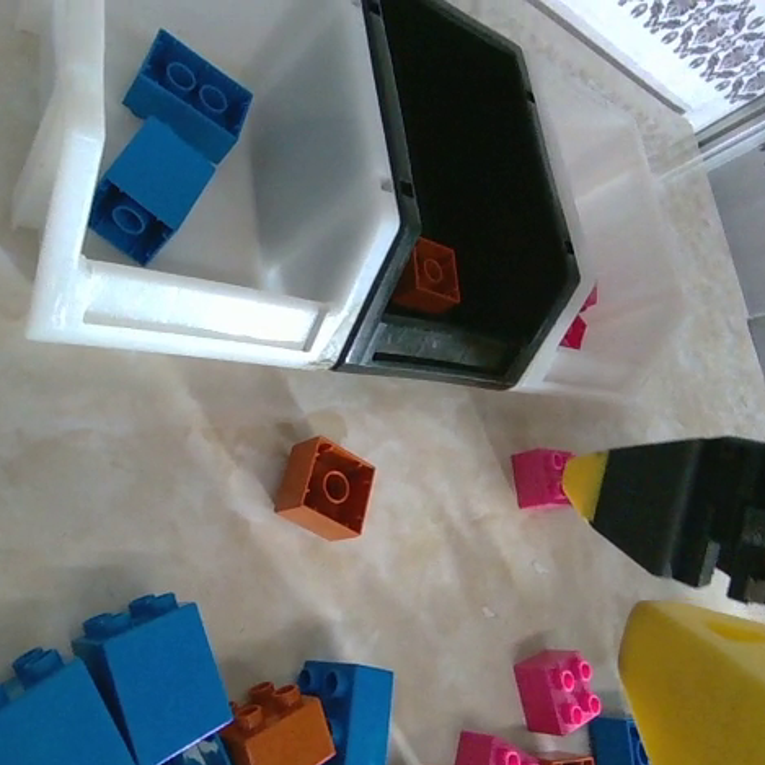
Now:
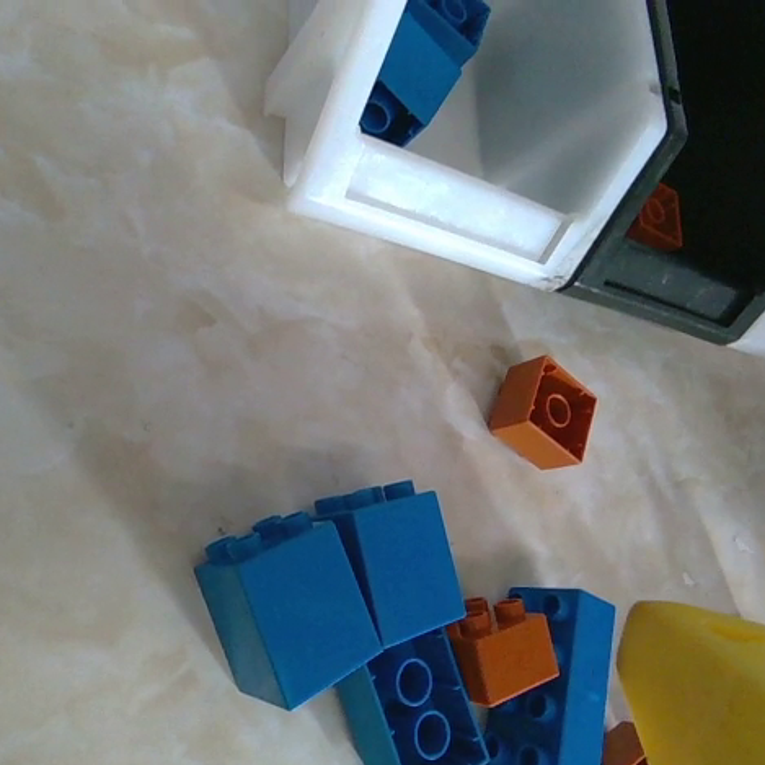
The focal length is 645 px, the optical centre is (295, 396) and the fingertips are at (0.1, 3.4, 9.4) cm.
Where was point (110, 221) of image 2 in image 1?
out of view
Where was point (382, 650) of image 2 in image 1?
out of view
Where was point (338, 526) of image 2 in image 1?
[87, 661]
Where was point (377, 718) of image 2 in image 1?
out of view
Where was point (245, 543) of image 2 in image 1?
out of view
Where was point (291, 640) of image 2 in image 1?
out of view
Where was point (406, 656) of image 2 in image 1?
out of view
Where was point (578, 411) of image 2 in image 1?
[356, 484]
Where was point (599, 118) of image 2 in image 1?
[345, 211]
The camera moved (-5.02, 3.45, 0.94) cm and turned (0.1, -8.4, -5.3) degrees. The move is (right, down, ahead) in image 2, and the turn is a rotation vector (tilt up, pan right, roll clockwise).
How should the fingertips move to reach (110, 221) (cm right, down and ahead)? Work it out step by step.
Same point in image 1: out of view, so can't triangulate
Depth by eye ~ 19.9 cm
Right of the camera = (x - centre x) * depth / focal length = (110 - 295) * 19.9 / 645 = -5.7 cm
Down from the camera = (y - centre y) * depth / focal length = (221 - 396) * 19.9 / 645 = -5.4 cm
Offset = (right, down, depth) - fingertips = (-5.7, -5.4, 19.9) - (0.1, 3.4, 9.4) = (-5.8, -8.8, 10.5) cm
Between the fingers? no
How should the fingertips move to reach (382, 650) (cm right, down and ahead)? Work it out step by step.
Same point in image 1: out of view, so can't triangulate
Depth by eye ~ 18.8 cm
Right of the camera = (x - centre x) * depth / focal length = (382 - 295) * 18.8 / 645 = 2.5 cm
Down from the camera = (y - centre y) * depth / focal length = (650 - 396) * 18.8 / 645 = 7.4 cm
Offset = (right, down, depth) - fingertips = (2.5, 7.4, 18.8) - (0.1, 3.4, 9.4) = (2.4, 4.0, 9.4) cm
Between the fingers? no
